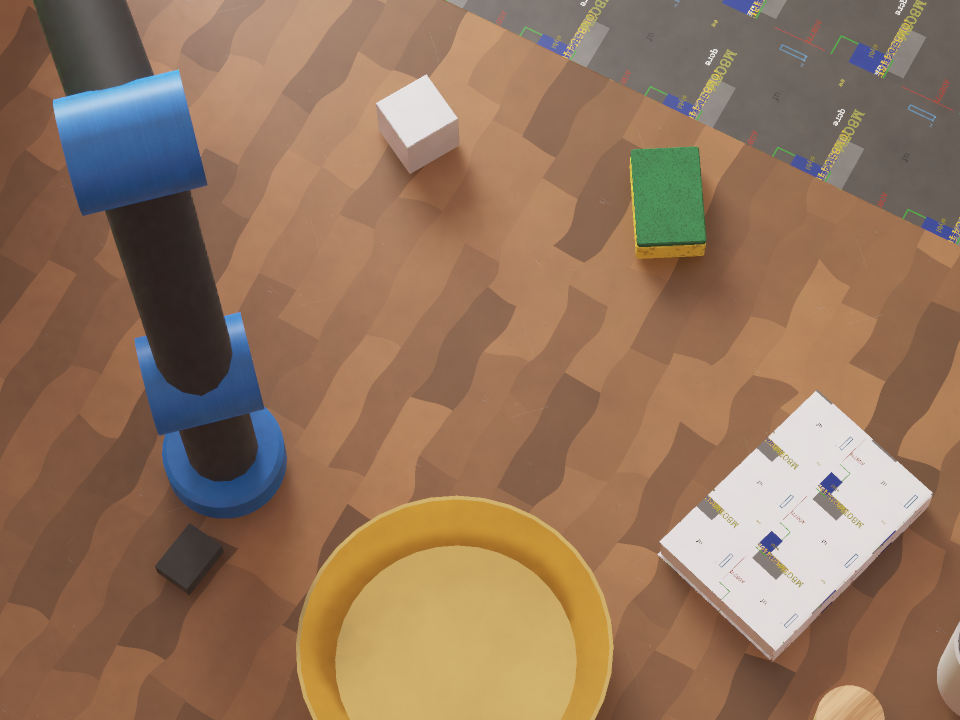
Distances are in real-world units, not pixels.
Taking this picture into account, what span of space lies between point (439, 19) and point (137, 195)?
695 millimetres

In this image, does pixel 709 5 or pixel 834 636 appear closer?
pixel 834 636

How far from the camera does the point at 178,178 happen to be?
5.415 ft

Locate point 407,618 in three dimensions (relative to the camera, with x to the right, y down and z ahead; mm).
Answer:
(-56, 200, 2098)

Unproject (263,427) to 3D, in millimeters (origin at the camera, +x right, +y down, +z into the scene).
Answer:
(-170, 53, 2126)

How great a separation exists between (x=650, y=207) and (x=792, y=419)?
8.42 inches

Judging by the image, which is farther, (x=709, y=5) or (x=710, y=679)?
(x=709, y=5)

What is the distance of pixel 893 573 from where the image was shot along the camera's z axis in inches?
83.01

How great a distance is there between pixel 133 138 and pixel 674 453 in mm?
665

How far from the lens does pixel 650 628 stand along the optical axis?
2.095 metres

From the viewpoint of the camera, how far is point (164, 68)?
2.287 m

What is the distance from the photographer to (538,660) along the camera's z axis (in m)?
2.083

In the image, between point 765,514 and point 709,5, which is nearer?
point 765,514

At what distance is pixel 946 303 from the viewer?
2193mm

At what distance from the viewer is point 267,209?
7.335ft

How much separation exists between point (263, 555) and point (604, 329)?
1.084 ft

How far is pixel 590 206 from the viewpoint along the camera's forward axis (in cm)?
223.2
